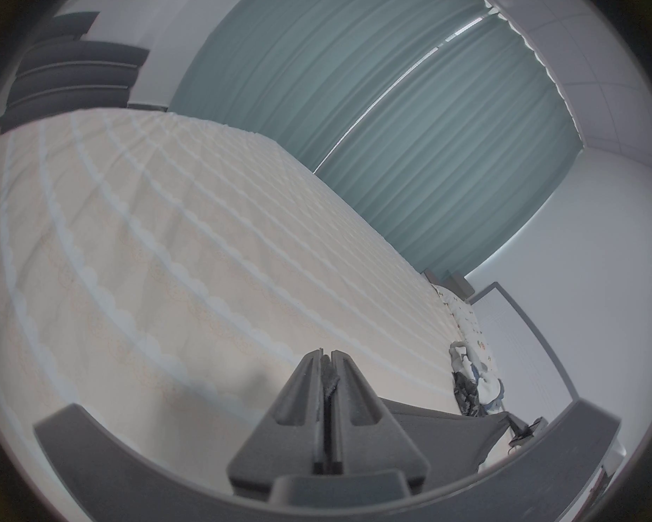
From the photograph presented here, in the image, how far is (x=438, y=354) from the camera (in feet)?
1.65

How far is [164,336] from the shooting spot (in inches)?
4.61

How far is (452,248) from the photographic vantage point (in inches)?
59.97

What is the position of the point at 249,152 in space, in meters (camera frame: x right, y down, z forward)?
(-0.270, -0.386, 0.559)

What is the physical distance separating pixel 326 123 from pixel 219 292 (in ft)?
4.77

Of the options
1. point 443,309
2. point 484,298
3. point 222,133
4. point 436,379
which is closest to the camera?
point 436,379

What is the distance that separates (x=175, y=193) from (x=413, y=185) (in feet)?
4.98

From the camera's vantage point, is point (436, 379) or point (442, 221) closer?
point (436, 379)

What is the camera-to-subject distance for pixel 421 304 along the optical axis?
731mm

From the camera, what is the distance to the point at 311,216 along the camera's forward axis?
53.1 centimetres

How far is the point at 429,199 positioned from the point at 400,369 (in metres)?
1.44

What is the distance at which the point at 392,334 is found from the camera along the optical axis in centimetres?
38.7

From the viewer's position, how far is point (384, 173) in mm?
1299

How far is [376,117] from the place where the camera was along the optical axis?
1.10 metres

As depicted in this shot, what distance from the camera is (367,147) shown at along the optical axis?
1.22m

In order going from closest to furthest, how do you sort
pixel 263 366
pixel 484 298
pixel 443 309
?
pixel 263 366 < pixel 443 309 < pixel 484 298

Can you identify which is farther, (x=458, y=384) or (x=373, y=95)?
(x=373, y=95)

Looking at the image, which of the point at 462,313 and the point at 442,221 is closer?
the point at 462,313

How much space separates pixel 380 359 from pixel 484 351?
0.95 m

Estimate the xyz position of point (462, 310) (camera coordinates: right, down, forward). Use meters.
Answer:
(0.956, 0.349, 1.065)

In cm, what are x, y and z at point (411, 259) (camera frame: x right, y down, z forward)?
(81.1, -1.7, 162.7)

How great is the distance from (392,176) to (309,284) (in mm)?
1334

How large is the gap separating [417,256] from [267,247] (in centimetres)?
162.1
